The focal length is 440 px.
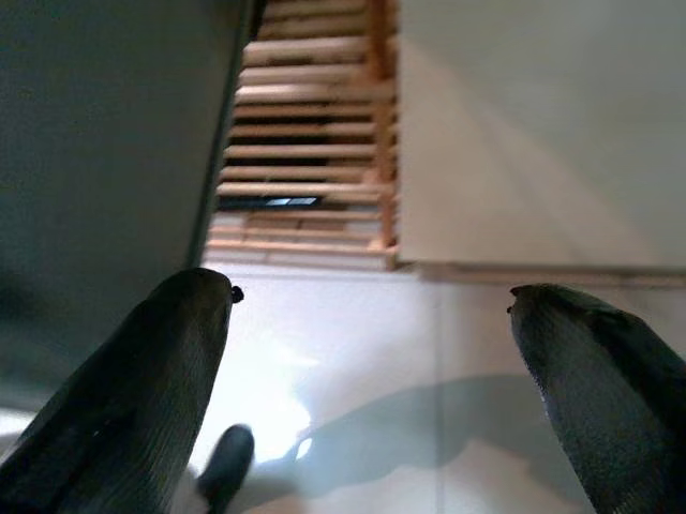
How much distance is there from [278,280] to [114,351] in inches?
29.25

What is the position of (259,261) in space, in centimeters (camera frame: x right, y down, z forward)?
(-15.6, 1.7, 82.6)

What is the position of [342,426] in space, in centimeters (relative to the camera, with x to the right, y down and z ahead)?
(0.1, 27.7, 68.7)

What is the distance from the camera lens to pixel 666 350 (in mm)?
69

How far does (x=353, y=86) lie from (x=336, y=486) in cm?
56.7

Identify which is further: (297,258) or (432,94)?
(297,258)

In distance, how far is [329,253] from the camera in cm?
80.8

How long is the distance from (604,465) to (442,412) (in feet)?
2.132

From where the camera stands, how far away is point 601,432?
72 millimetres

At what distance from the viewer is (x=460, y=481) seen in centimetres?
63.2

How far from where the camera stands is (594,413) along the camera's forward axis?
73mm

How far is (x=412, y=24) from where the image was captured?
369 millimetres

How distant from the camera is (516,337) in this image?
101mm

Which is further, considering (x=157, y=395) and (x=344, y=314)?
(x=344, y=314)

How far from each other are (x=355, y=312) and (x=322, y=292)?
0.071m

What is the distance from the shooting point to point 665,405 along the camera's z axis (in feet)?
0.197

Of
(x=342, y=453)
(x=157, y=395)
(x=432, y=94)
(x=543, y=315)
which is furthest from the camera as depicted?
(x=342, y=453)

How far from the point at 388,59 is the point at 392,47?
0.022 metres

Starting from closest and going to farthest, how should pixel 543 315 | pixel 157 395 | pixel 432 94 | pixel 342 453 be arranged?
pixel 157 395
pixel 543 315
pixel 432 94
pixel 342 453

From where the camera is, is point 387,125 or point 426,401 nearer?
point 387,125

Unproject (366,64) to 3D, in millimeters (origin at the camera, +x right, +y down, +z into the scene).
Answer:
(26, -201, 461)

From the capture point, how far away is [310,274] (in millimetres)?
801

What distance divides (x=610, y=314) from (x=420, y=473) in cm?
65.7
